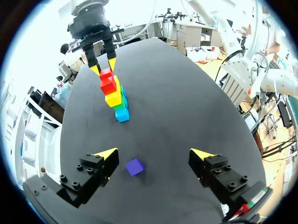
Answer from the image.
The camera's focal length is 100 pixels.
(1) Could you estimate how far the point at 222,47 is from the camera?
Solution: roughly 73.3 inches
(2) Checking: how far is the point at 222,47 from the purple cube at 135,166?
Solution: roughly 136.2 inches
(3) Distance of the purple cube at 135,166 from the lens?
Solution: roughly 7.1 inches
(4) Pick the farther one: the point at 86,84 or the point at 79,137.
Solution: the point at 86,84
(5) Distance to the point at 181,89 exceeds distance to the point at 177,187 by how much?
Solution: roughly 5.5 inches
